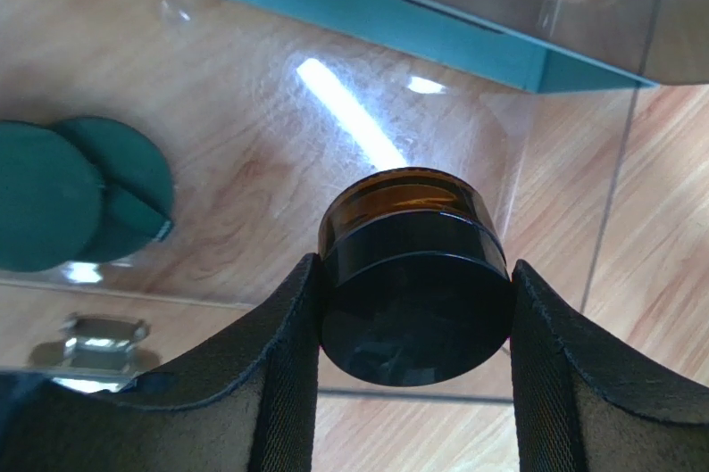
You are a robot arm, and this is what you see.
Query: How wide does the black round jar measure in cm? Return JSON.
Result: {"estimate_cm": 3.9}
